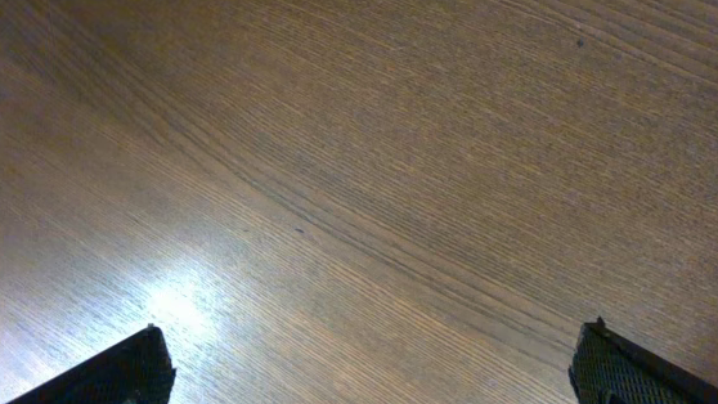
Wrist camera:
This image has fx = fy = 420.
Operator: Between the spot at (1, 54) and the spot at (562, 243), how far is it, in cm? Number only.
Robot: 44.6
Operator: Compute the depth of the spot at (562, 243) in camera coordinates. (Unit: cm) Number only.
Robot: 22.3
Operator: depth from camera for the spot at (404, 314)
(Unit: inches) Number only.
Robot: 9.9
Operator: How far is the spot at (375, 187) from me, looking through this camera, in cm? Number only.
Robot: 25.5
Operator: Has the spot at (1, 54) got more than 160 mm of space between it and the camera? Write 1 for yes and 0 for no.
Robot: 1
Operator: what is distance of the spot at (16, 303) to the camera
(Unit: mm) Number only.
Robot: 356
